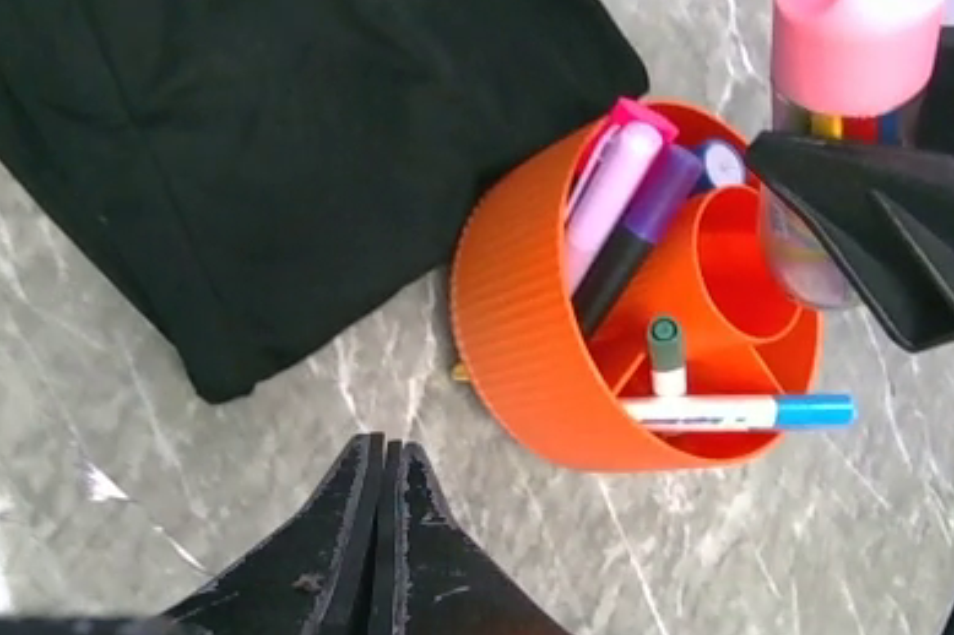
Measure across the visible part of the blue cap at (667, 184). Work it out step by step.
Actual size: about 3.6 cm
Edges: (637, 234), (690, 149)
Size in the image = sqrt((690 - 637)^2 + (234 - 149)^2) = 100 px
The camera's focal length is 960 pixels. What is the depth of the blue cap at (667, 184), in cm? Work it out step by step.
Distance from the camera = focal length * actual size / size in the image = 960 * 3.6 / 100 = 34.6 cm
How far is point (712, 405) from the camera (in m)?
0.377
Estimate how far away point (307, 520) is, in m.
0.107
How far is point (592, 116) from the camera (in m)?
0.451
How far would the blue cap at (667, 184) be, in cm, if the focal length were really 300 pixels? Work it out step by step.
Distance from the camera = focal length * actual size / size in the image = 300 * 3.6 / 100 = 10.8 cm
